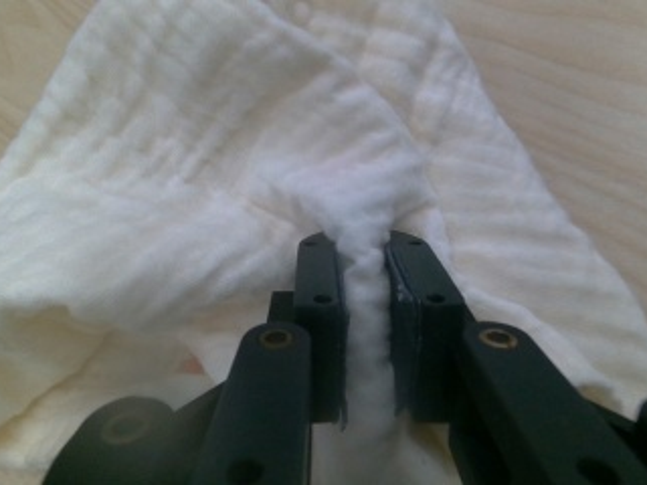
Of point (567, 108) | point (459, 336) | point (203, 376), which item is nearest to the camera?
point (459, 336)

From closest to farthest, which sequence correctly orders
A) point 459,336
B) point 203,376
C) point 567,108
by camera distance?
point 459,336, point 203,376, point 567,108

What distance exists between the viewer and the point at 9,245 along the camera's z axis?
0.117 meters

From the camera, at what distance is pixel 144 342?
0.101m

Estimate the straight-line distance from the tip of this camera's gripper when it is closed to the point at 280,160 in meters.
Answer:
0.034

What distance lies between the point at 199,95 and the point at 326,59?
0.129 feet

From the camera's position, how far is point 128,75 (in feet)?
0.476

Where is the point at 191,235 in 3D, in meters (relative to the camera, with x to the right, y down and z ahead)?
(-0.032, -0.002, 0.105)

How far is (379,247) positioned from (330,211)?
0.013m

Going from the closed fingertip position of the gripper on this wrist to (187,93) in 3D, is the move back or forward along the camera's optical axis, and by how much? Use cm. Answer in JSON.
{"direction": "forward", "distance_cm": 2.0}

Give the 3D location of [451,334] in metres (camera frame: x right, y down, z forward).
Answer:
(0.021, 0.015, 0.074)

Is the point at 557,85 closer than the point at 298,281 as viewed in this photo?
No

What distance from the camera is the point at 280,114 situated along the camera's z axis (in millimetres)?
122

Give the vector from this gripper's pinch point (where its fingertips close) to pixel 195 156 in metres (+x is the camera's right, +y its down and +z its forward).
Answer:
(-0.044, -0.031, 0.011)

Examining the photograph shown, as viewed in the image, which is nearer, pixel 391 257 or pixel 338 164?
pixel 391 257

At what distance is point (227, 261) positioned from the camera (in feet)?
0.323

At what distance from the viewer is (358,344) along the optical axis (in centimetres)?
8.7

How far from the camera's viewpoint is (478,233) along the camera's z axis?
0.098 meters

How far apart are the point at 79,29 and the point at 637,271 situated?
7.67 inches

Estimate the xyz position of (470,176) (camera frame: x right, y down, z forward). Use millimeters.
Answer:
(35, -16, 105)

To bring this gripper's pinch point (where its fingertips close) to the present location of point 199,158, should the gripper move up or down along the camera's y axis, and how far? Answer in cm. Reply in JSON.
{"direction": "up", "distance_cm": 3.0}

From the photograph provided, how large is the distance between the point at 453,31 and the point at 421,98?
0.103 ft

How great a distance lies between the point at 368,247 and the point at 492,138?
0.045m

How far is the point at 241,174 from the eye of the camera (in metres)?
0.119

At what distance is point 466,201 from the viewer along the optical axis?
102mm

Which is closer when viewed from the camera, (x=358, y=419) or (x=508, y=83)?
(x=358, y=419)
